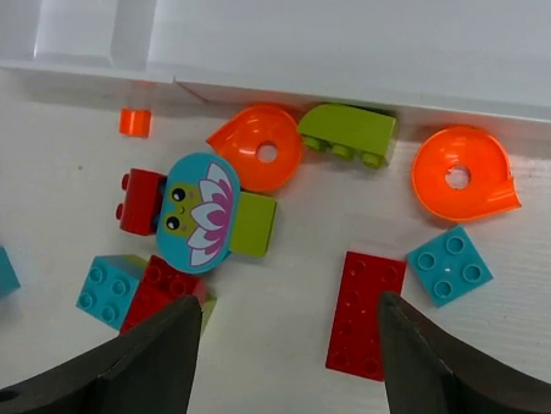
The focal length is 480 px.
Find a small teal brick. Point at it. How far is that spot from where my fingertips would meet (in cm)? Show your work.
Where the fingertips would meet: pixel (287, 304), depth ~ 14.9 cm
Small teal brick: pixel (450, 268), depth ~ 24.0 cm
Ahead = object depth - fingertip depth = 24.0 - 14.9 = 9.1 cm
Right of the fingertips ~ 7.8 cm
Down from the fingertips ~ -0.6 cm
Total distance = sqrt(ahead**2 + right**2 + down**2) = sqrt(9.1**2 + 7.8**2 + (-0.6)**2) = 12.0 cm
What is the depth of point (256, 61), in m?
0.28
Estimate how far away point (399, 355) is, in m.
0.12
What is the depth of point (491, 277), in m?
0.23
